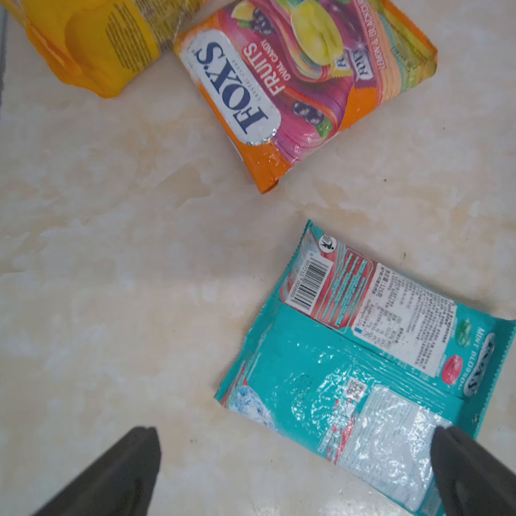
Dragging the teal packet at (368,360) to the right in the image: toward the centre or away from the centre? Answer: away from the centre
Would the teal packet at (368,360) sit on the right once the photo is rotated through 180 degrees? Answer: no
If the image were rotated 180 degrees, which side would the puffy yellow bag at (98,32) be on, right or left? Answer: right
